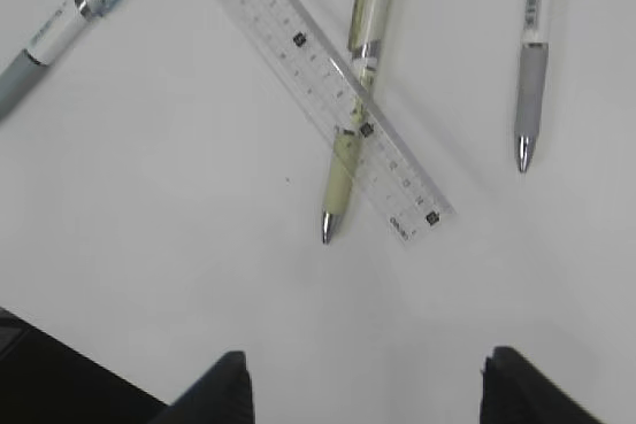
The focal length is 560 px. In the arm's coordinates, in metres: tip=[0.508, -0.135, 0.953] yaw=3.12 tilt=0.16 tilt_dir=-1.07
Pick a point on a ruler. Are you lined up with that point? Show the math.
Ruler: at (274, 21)
Going straight down, the gripper lands at: (385, 212)
Offset right in the picture ≈ -0.053 m
Offset up in the picture ≈ 0.085 m
Picture right, in the arm's axes = (cos(yaw), sin(yaw)) = (cos(3.12), sin(3.12)) = (-1.000, 0.022)
Picture up, in the arm's axes = (-sin(yaw), cos(yaw)) = (-0.022, -1.000)
Move = offset right · picture right + offset up · picture up = -0.053 · (-1.000, 0.022) + 0.085 · (-0.022, -1.000) = (0.051, -0.086) m
Goal = tip + move = (0.508, -0.135) + (0.051, -0.086) = (0.559, -0.221) m
Length of the move = √(0.051² + (-0.086)²) = 0.100 m
Lined up (within 0.02 m)? 0.100 ≥ 0.02, so no
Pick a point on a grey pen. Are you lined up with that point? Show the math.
Grey pen: at (52, 33)
Going straight down, the gripper lands at: (385, 212)
Offset right in the picture ≈ -0.155 m
Offset up in the picture ≈ 0.079 m
Picture right, in the arm's axes = (cos(yaw), sin(yaw)) = (cos(3.12), sin(3.12)) = (-1.000, 0.022)
Picture up, in the arm's axes = (-sin(yaw), cos(yaw)) = (-0.022, -1.000)
Move = offset right · picture right + offset up · picture up = -0.155 · (-1.000, 0.022) + 0.079 · (-0.022, -1.000) = (0.153, -0.082) m
Goal = tip + move = (0.508, -0.135) + (0.153, -0.082) = (0.661, -0.217) m
Length of the move = √(0.153² + (-0.082)²) = 0.174 m
Lined up (within 0.02 m)? 0.174 ≥ 0.02, so no
